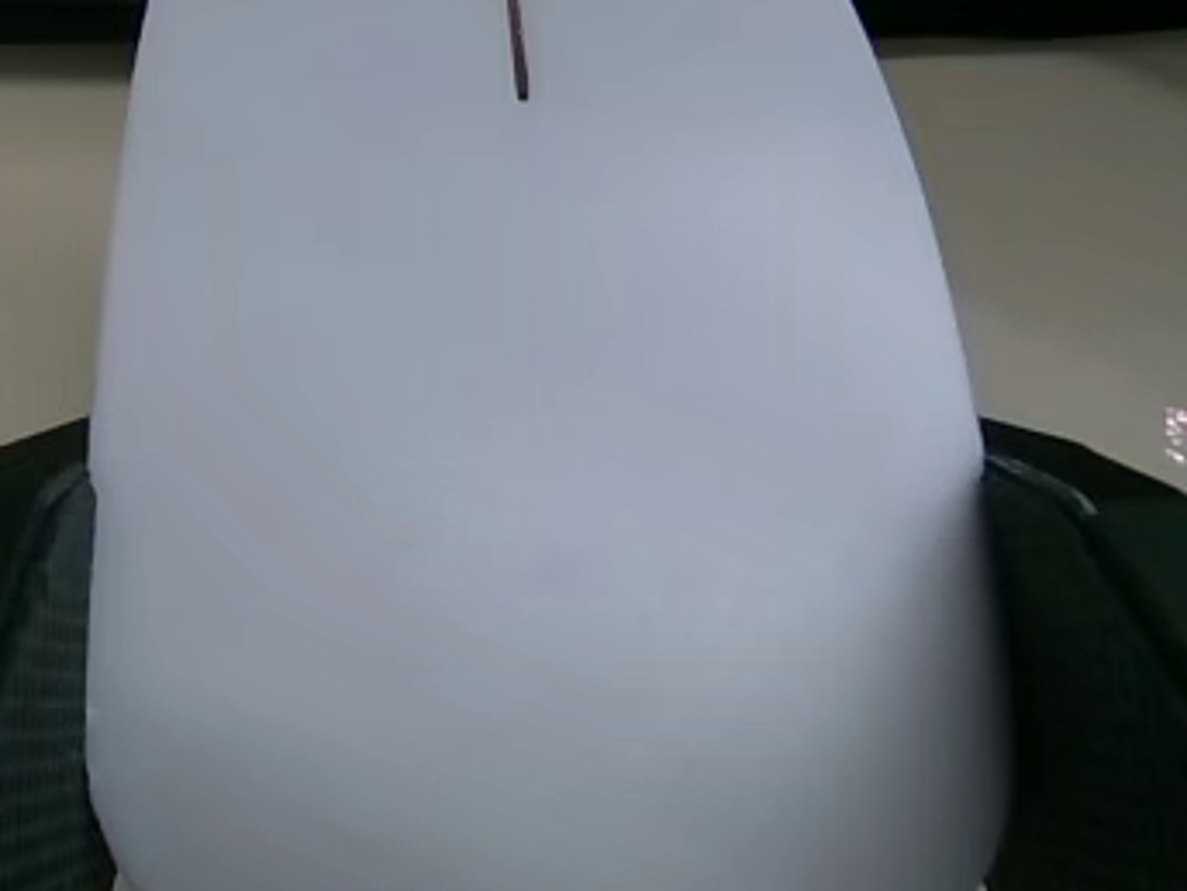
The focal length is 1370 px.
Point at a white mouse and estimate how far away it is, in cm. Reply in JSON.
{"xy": [546, 664], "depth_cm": 7.5}
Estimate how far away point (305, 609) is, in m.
0.076
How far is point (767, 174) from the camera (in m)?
0.093
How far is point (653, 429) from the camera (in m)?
0.081
